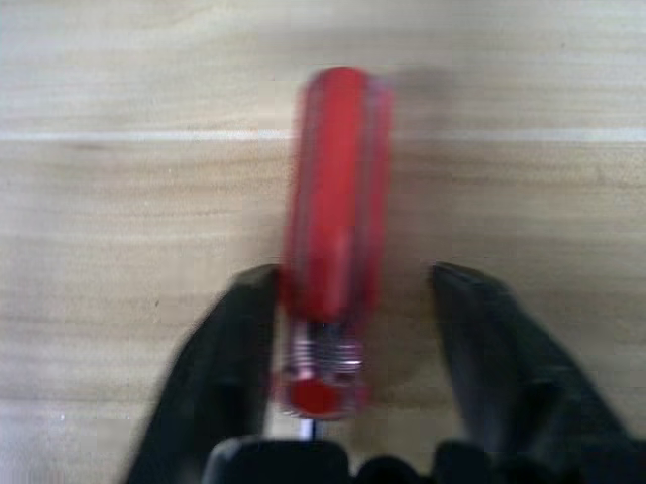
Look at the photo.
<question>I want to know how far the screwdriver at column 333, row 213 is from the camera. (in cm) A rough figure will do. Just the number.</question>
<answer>9</answer>
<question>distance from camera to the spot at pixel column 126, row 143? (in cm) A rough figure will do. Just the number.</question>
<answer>13</answer>
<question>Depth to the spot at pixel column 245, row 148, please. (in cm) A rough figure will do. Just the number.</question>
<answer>13</answer>
